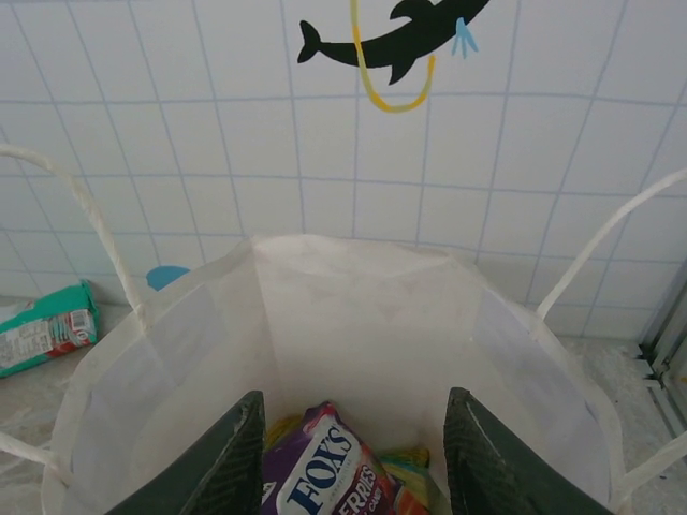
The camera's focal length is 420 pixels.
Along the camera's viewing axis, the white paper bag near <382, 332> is 0.267m out.
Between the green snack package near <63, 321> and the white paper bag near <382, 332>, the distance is 0.460m.
